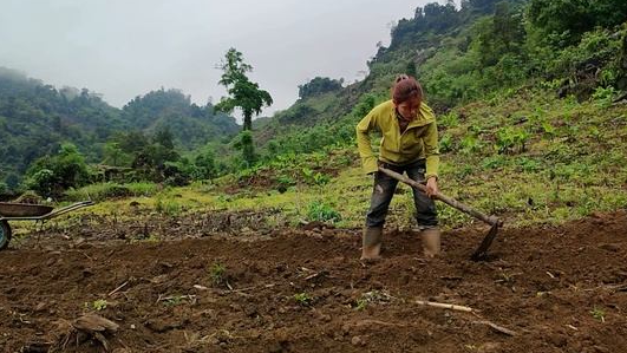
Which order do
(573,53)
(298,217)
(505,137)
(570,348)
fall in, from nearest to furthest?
(570,348) → (298,217) → (505,137) → (573,53)

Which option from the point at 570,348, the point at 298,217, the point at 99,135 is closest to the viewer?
the point at 570,348

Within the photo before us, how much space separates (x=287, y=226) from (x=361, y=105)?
77.9 feet

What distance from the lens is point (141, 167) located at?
31487 millimetres

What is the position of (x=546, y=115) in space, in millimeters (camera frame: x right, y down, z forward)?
(6756, -1788, 16906)

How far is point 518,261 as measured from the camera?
4.71 m

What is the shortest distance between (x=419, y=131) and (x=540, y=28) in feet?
93.3

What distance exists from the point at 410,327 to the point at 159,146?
38953 millimetres

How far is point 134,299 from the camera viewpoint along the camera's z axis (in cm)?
441

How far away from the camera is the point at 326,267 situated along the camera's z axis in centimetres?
481

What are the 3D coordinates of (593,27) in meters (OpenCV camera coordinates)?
(13.07, -6.96, 27.20)

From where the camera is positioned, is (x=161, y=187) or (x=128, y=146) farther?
(x=128, y=146)

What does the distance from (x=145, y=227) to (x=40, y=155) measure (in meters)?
47.9

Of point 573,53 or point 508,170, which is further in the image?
point 573,53

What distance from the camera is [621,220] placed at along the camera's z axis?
534cm

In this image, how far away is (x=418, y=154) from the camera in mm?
5214

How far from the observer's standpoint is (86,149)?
193 ft

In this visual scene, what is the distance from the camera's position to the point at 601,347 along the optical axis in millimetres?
3062

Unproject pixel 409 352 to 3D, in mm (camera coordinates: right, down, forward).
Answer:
(510, 939, 3099)

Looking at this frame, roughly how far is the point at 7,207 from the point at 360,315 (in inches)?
242

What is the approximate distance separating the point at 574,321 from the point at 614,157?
7.76 metres

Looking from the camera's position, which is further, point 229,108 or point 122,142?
point 122,142

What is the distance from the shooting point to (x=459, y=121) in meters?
21.6
